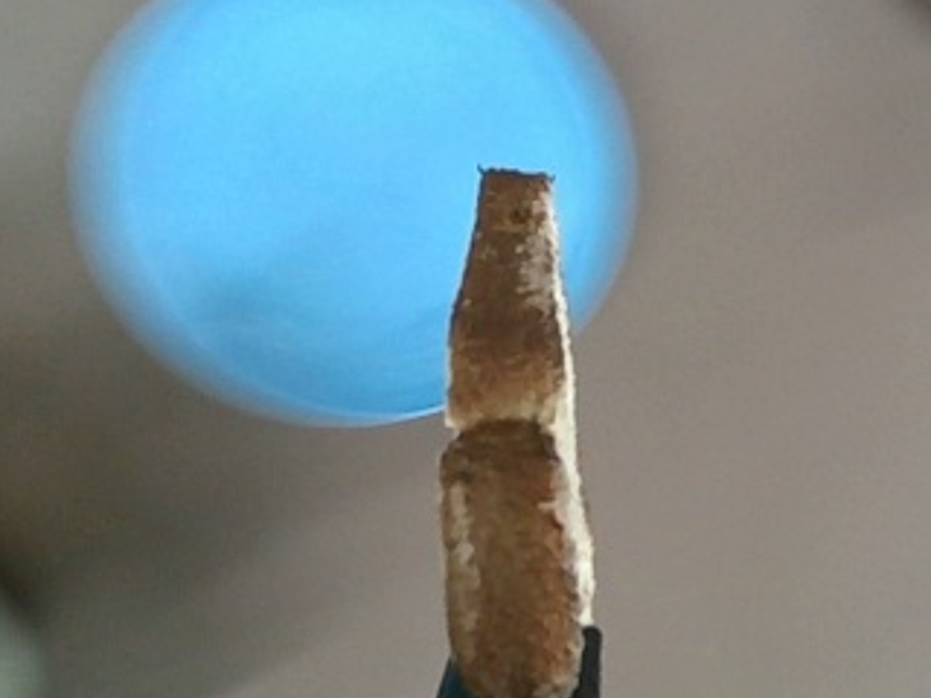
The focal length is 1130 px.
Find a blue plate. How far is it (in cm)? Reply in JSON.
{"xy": [289, 129], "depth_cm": 44.3}
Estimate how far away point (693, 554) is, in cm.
55.1
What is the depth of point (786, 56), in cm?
46.9
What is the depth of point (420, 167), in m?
0.456
